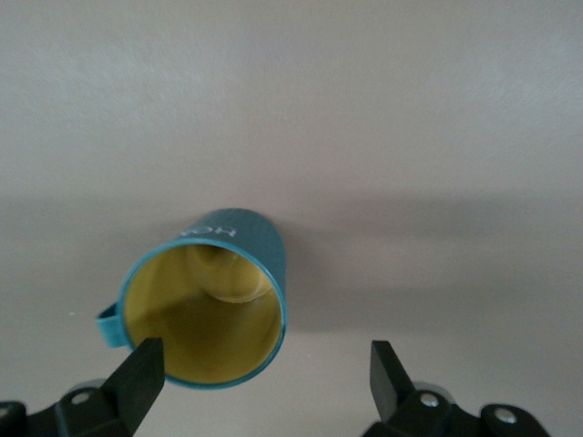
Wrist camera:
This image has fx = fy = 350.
- Euclidean distance to the cup from fingertips: 4.6 in
